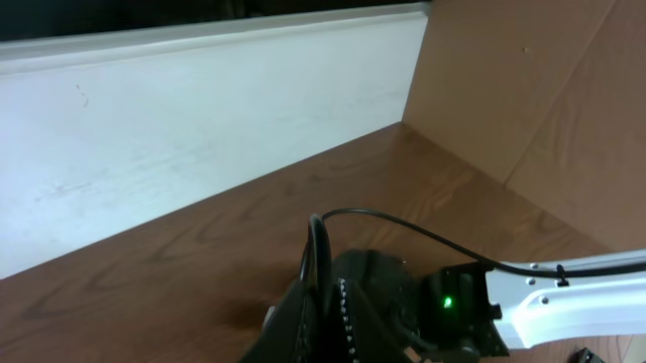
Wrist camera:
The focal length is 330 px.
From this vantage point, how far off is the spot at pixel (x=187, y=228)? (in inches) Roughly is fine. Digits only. 28
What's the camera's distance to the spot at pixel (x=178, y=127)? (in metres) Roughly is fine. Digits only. 0.64
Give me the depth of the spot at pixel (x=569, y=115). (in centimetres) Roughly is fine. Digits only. 78
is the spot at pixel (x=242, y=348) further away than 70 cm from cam no
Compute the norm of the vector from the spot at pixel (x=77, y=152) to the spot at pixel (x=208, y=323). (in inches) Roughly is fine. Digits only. 14
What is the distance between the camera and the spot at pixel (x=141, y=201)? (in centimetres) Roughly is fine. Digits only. 68
